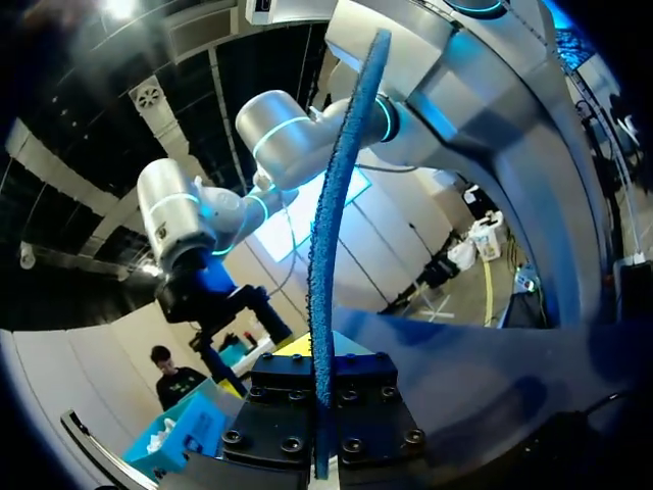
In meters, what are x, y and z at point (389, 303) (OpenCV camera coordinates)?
(0.722, 0.598, 2.290)

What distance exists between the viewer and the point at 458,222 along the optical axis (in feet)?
8.562

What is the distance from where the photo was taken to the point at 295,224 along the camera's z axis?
175.8cm

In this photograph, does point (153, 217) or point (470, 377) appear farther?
point (153, 217)

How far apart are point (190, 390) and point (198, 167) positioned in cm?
427.1

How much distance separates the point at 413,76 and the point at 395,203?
93.71 inches

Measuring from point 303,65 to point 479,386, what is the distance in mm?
4920

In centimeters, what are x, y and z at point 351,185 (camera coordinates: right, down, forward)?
(19.9, -48.3, 155.0)

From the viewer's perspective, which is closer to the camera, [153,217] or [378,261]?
[153,217]

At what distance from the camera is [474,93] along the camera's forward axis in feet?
0.600

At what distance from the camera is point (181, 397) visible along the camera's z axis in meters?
1.187

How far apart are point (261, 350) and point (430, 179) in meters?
2.814

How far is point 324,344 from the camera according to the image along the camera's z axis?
0.233 ft

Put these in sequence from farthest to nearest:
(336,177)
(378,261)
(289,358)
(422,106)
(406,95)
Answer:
(378,261) > (422,106) > (406,95) > (289,358) > (336,177)

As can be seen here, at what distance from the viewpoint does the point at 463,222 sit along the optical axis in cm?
252.9

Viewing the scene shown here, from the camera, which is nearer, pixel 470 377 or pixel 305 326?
pixel 470 377

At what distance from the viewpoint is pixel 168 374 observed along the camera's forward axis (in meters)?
1.300

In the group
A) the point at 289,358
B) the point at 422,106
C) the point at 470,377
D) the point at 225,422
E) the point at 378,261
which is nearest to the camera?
the point at 289,358

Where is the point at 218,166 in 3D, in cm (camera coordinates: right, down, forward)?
(-246.9, -194.2, 434.1)

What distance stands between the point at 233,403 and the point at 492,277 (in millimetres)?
1965

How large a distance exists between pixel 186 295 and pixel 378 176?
263.8 centimetres

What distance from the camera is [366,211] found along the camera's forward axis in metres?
2.358

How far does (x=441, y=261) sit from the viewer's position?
204.5 centimetres
